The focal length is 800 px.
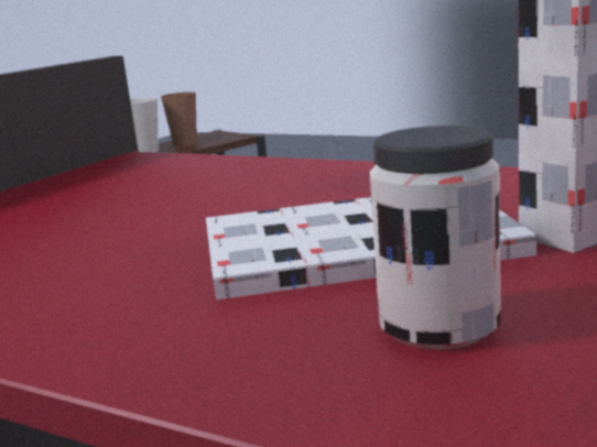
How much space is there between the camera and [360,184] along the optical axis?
2.900 feet

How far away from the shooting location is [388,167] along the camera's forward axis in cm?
45.4

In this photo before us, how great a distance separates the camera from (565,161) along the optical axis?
0.597m

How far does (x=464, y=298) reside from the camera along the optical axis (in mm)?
458

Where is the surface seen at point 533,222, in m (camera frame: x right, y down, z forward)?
(0.190, -0.001, 0.638)

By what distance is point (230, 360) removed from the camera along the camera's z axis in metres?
0.486

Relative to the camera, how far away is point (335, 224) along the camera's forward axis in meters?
0.687

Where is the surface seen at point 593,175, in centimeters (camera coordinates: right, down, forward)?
(22.5, -3.7, 60.3)

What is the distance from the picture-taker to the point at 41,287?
2.128 ft

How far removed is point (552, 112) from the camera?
598 mm

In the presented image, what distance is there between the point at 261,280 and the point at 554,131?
0.814 feet

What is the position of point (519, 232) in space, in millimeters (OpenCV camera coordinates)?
(173, 7, 617)

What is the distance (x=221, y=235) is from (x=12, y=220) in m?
0.303

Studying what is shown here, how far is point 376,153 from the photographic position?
46.4cm

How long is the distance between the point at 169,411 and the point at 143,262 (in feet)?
0.890
